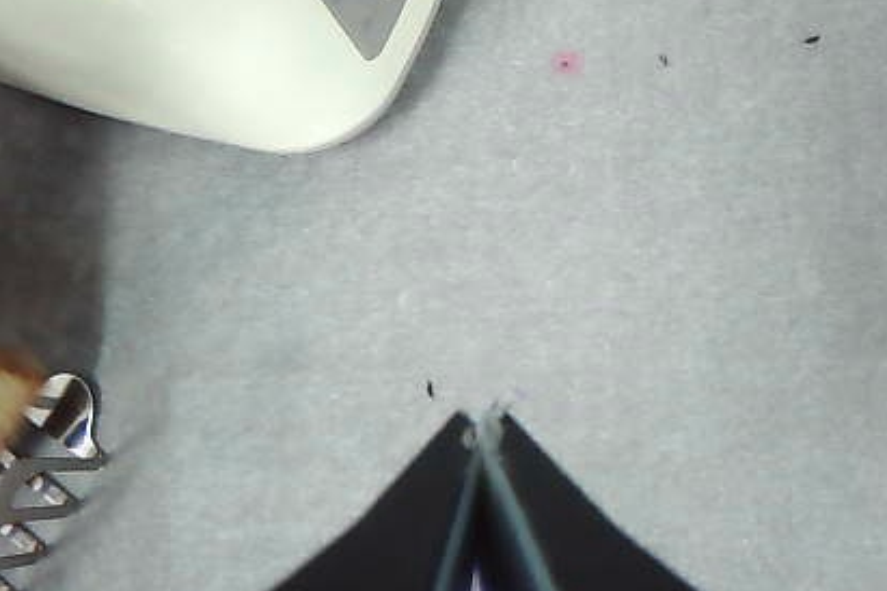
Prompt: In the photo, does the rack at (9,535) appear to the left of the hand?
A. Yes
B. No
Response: A

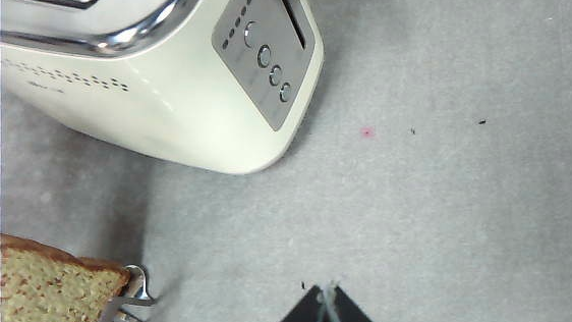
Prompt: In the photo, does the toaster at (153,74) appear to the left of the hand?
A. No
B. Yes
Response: B

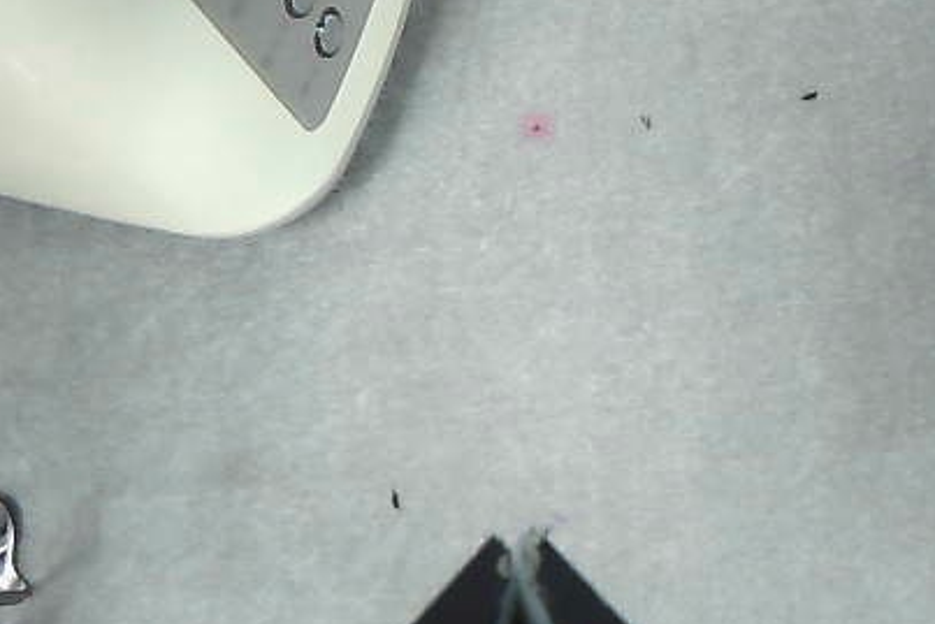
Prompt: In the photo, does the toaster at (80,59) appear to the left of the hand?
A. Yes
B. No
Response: A

